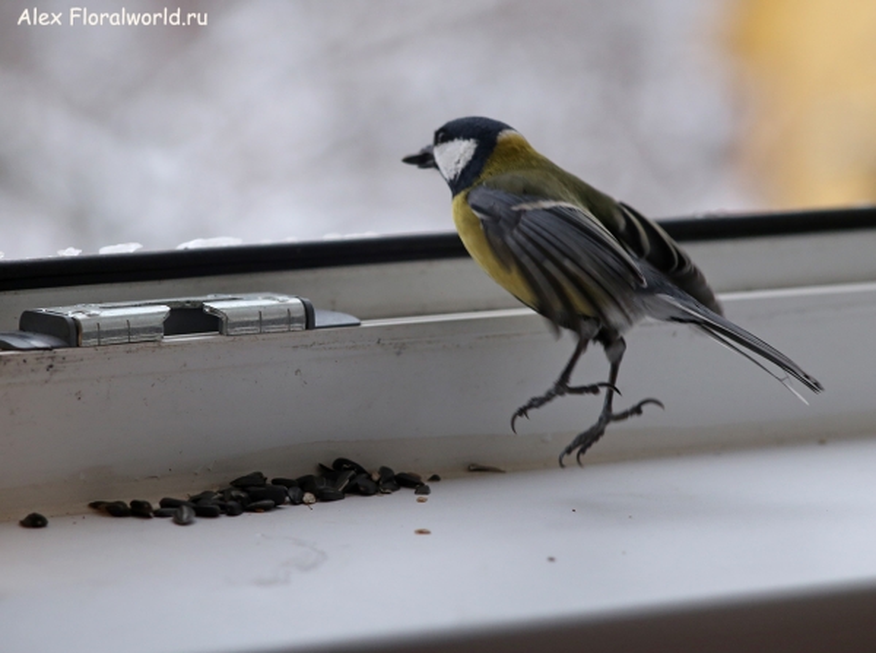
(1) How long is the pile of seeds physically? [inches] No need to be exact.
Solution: approximately 5 inches
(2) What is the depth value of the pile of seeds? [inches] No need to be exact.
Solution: approximately 16 inches
